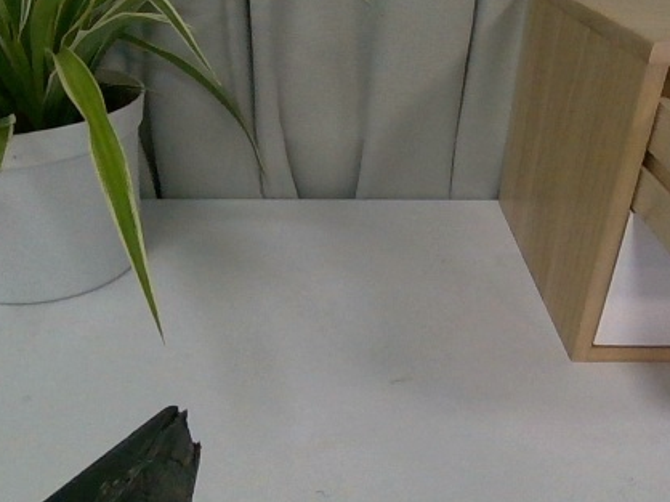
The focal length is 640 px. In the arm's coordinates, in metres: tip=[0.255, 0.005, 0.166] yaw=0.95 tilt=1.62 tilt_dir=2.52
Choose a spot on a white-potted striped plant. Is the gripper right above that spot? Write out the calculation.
White-potted striped plant: at (21, 218)
Going straight down, the gripper lands: below the image
Offset right in the image ≈ -0.250 m
Offset up in the image ≈ 0.324 m
Image right, in the arm's axes = (cos(yaw), sin(yaw)) = (cos(0.95), sin(0.95)) = (0.582, 0.813)
Image up, in the arm's axes = (-sin(yaw), cos(yaw)) = (-0.813, 0.582)
Move = offset right * image right + offset up * image up = -0.250 * (0.582, 0.813) + 0.324 * (-0.813, 0.582) = (-0.409, -0.015) m
Target = tip + move = (0.255, 0.005) + (-0.409, -0.015) = (-0.154, -0.010) m
Length of the move = sqrt((-0.409)^2 + (-0.015)^2) = 0.409 m
Lined up (within 0.02 m)? 0.409 >= 0.02, so no
